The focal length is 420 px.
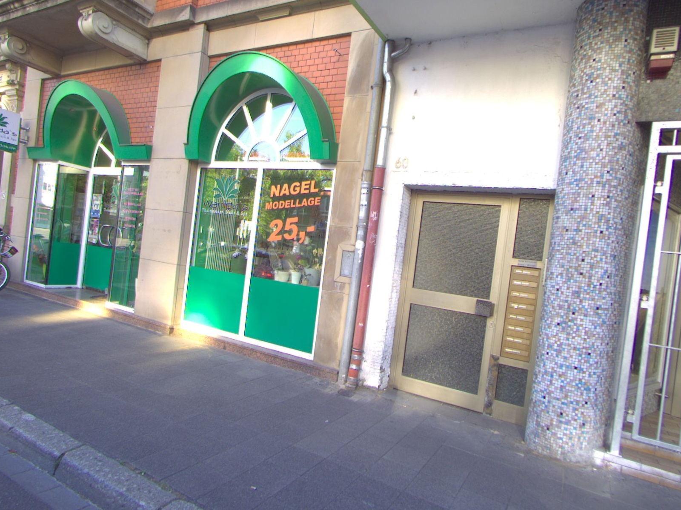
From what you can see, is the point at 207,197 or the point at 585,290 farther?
the point at 207,197

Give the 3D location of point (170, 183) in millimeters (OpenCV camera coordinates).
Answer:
(-2437, -990, 6142)

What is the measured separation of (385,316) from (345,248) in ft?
2.84

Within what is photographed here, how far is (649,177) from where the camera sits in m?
3.23

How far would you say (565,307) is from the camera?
3.37m

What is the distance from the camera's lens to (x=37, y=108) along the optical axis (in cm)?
814

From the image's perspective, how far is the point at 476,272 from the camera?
4350 millimetres

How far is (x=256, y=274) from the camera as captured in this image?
570 centimetres

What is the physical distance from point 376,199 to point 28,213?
726 cm

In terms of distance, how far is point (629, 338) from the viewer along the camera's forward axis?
10.6 ft

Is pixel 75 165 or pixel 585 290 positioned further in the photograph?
pixel 75 165

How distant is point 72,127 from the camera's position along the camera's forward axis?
25.4ft

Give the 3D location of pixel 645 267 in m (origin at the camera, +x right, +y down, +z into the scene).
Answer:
(2.38, 0.10, 3.21)

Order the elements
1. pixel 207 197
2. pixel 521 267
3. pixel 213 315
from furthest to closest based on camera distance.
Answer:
pixel 207 197
pixel 213 315
pixel 521 267

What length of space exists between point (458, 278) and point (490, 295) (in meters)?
0.36

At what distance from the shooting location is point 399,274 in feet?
15.3

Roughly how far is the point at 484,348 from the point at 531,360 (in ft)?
1.53

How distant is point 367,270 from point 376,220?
0.53 meters

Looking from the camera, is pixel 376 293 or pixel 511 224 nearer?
pixel 511 224

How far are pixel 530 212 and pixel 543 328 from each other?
1218 mm

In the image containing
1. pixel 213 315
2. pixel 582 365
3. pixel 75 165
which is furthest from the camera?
pixel 75 165

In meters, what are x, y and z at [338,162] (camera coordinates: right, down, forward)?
(-0.02, -1.02, 4.88)

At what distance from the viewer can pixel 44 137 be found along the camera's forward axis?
761cm
